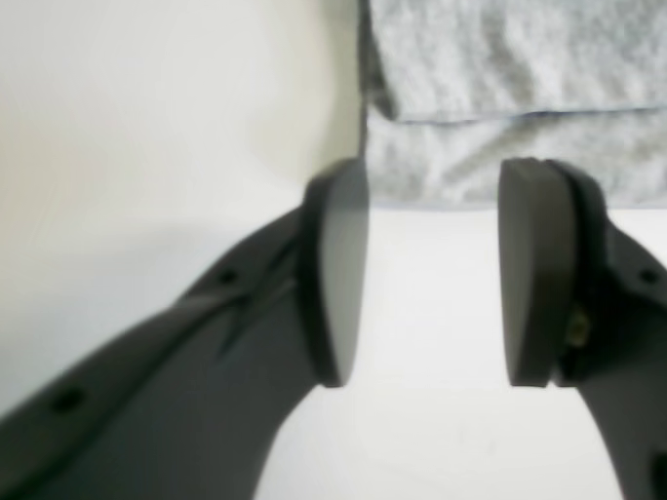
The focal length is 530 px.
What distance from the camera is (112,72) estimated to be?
192 millimetres

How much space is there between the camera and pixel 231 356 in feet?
0.257

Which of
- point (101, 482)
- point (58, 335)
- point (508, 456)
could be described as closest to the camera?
point (101, 482)

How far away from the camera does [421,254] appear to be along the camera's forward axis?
0.531 ft

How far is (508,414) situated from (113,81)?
0.166 m

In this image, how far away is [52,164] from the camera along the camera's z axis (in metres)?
0.191

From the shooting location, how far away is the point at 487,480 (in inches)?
5.91

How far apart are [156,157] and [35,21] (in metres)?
0.068

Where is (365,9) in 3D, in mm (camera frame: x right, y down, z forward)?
(11, -81, 177)

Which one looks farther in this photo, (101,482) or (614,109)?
(614,109)

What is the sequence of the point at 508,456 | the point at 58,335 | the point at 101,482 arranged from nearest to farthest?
the point at 101,482
the point at 508,456
the point at 58,335

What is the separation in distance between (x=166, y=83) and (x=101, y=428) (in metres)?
0.150

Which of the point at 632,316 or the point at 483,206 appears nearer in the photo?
the point at 632,316

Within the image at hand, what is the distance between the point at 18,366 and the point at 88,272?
0.034m

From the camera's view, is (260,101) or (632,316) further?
(260,101)

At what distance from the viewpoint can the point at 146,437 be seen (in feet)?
0.217

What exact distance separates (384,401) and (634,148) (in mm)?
111

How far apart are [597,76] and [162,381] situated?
6.18 inches

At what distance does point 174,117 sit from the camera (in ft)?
0.608

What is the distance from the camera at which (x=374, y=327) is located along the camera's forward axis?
6.38 inches

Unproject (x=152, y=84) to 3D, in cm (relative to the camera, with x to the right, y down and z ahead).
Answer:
(-5.8, -5.5, 18.9)

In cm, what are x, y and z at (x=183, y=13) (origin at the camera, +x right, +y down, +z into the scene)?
(-4.9, -8.1, 19.1)

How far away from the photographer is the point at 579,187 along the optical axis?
0.268ft
